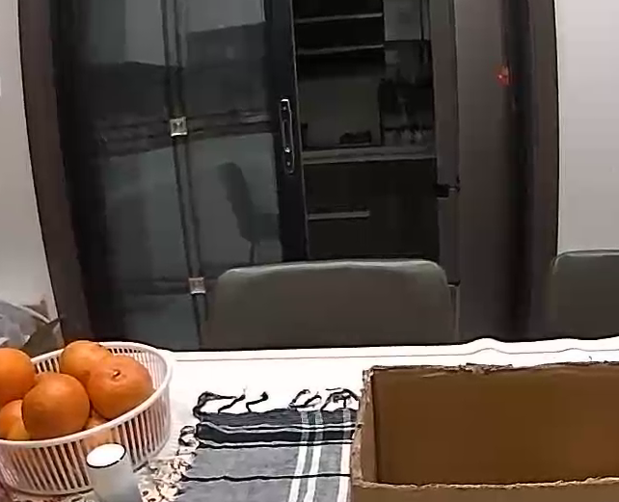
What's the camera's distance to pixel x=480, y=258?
73.7 in
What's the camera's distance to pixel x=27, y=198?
69.5 in
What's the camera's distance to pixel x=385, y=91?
145.0 in
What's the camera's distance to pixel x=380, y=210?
139.4 in
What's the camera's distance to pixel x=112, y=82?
69.2 in
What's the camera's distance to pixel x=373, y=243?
140.9 in
